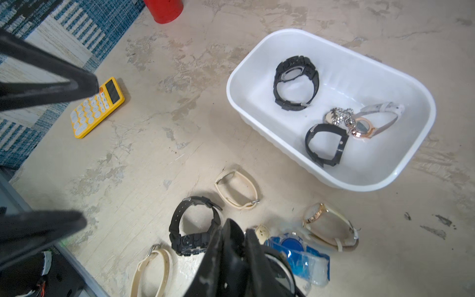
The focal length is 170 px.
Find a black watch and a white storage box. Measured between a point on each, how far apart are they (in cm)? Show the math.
Black watch: at (322, 127), depth ≈ 25.6 cm
White storage box: at (358, 83), depth ≈ 25.7 cm
Offset in the image plane ≈ 8.6 cm
Depth offset = 25.7 - 25.6 = 0.1 cm
Distance = √(offset in the image plane² + depth offset²) = √(8.6² + 0.1²) = 8.6 cm
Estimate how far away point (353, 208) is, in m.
0.234
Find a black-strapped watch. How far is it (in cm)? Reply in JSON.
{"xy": [188, 244], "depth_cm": 21.2}
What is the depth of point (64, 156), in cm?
38.1
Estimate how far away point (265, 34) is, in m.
0.379
